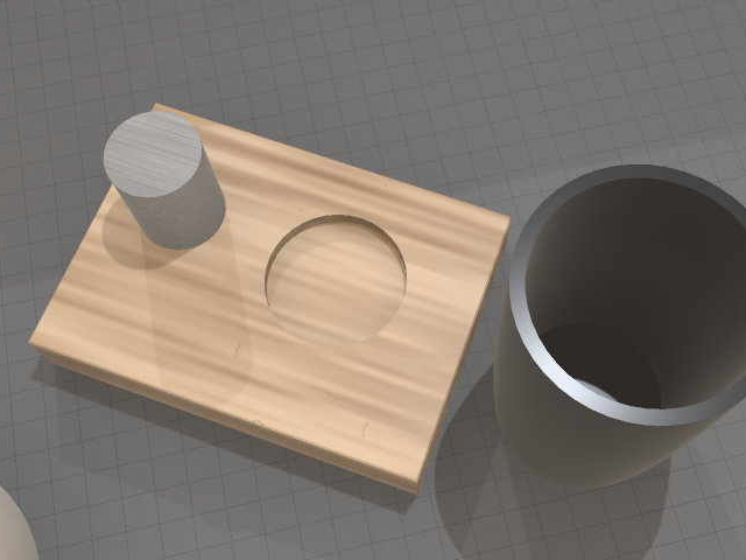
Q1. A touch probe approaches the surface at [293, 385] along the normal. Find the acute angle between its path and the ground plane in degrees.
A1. 90

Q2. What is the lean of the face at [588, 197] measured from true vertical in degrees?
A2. 0

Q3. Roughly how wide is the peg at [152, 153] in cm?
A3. 2.4

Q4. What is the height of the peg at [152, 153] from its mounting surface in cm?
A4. 3.2

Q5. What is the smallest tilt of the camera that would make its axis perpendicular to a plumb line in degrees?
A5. 68

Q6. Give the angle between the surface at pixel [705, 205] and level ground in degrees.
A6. 90

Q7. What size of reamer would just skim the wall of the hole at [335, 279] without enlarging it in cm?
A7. 3.8

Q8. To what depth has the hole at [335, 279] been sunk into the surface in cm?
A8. 0.5

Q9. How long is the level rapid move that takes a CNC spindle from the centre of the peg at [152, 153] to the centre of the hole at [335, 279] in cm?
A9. 4.7

